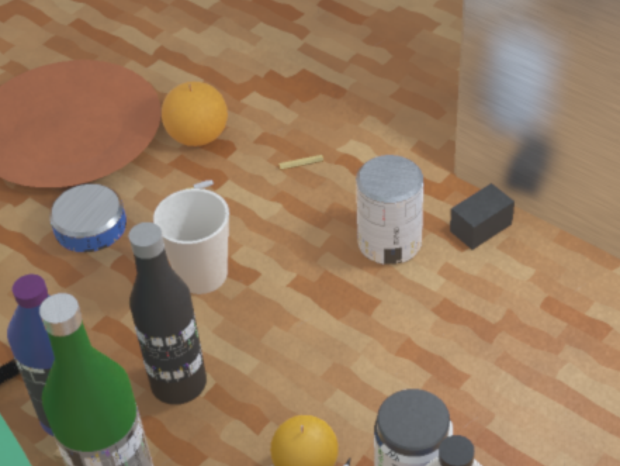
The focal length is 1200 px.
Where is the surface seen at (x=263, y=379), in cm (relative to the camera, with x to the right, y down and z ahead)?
(-4.9, 15.5, 127.8)

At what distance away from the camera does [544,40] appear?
123.3cm

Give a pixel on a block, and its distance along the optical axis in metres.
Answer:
(481, 216), 1.366 metres

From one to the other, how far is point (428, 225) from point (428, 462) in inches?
15.48

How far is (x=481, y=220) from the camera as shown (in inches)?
53.59

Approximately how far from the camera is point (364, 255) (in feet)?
4.53

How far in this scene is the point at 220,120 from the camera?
1.49m

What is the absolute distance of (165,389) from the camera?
1243 millimetres

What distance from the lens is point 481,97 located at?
1350 mm

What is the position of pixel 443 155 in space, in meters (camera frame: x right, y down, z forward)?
(0.166, -0.096, 1.493)

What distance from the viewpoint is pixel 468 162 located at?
1.44m

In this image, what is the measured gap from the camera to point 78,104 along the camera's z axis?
5.198 ft
